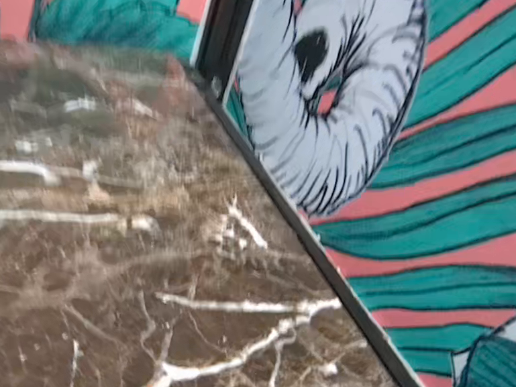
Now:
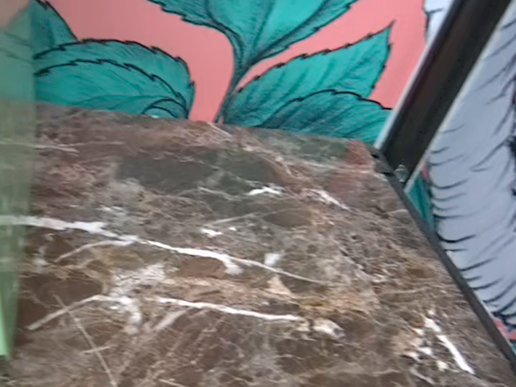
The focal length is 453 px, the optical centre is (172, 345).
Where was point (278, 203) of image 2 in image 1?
[94, 116]
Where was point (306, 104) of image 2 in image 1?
[117, 17]
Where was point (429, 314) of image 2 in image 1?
[232, 203]
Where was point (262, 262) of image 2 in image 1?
[80, 170]
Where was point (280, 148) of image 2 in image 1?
[94, 63]
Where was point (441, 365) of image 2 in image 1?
[241, 243]
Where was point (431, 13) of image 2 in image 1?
out of view
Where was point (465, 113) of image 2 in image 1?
[259, 24]
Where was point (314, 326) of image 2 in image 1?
[132, 222]
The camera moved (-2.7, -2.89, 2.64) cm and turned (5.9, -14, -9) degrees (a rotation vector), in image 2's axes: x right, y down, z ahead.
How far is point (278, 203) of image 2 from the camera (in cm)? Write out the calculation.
Same point in image 1: (94, 116)
Lens distortion: small, but non-square pixels can throw off triangulation
Estimated depth: about 32.2 cm
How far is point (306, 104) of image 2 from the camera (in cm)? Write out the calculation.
Same point in image 1: (117, 17)
Lens distortion: small, but non-square pixels can throw off triangulation
Estimated depth: about 42.3 cm
